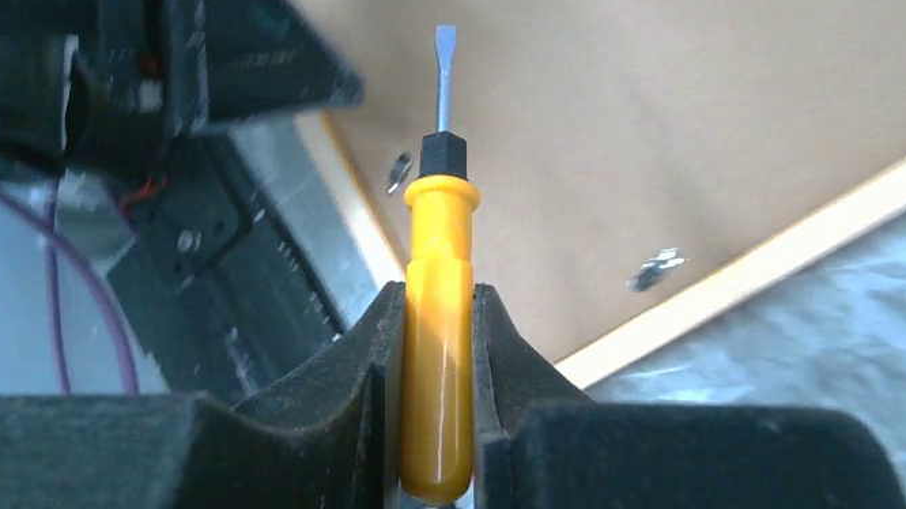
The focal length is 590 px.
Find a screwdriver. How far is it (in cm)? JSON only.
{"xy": [441, 198], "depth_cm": 14.4}
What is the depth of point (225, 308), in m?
0.354
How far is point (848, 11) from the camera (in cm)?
24.1
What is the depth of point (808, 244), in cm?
23.6
